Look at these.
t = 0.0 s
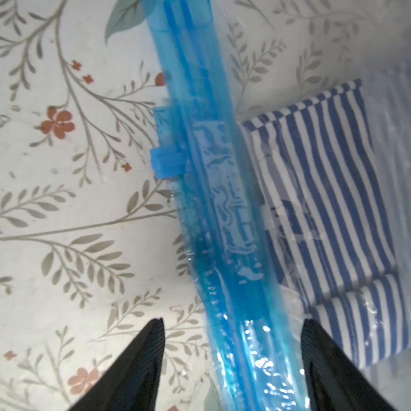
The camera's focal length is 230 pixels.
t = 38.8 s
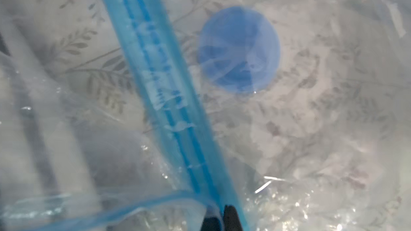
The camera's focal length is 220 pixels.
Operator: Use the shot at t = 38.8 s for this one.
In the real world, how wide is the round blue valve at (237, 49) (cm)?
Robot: 6 cm
